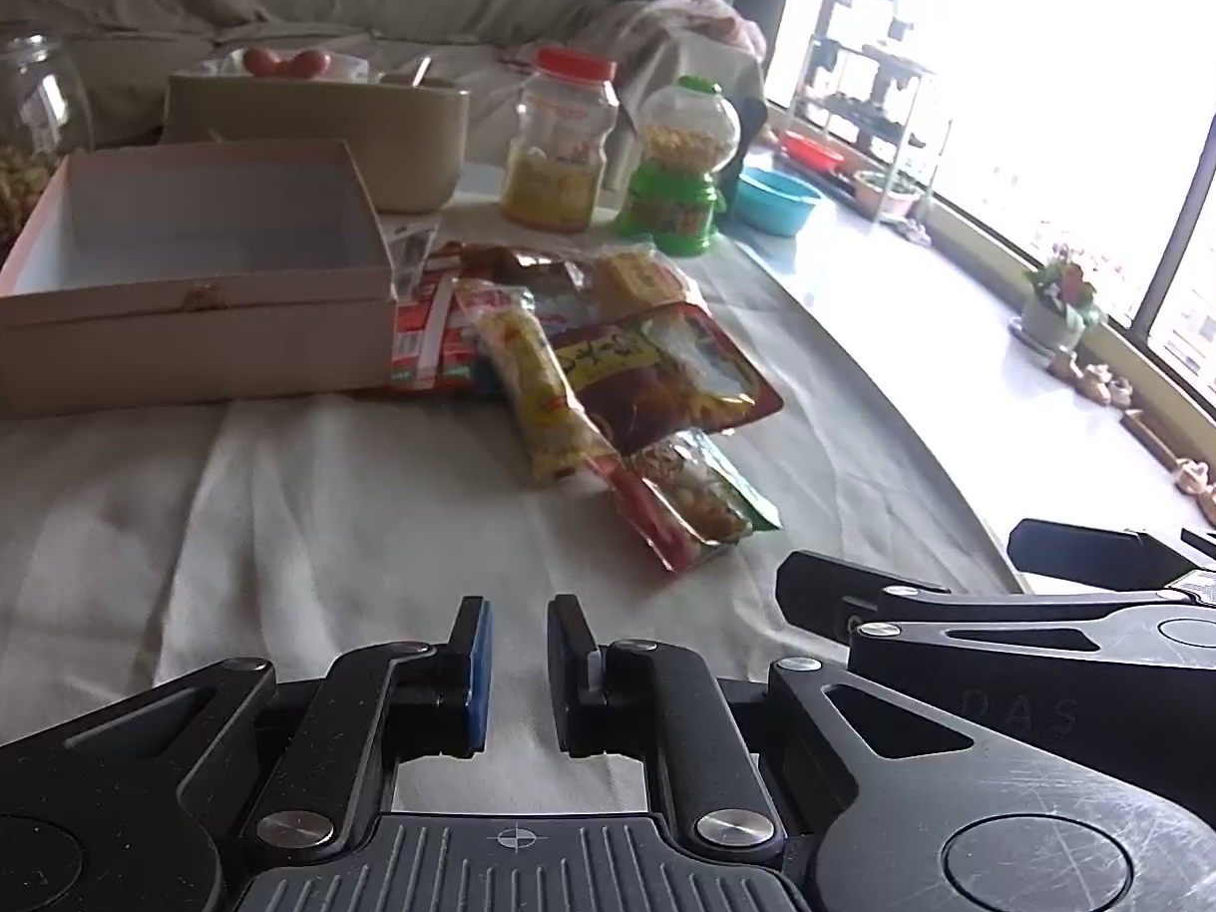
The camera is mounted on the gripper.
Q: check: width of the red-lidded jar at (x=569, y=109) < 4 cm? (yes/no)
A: No
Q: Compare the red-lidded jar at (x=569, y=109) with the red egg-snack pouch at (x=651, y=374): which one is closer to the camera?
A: Looks like the red egg-snack pouch.
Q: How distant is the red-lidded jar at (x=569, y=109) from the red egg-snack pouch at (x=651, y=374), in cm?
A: Just about 26.9 cm.
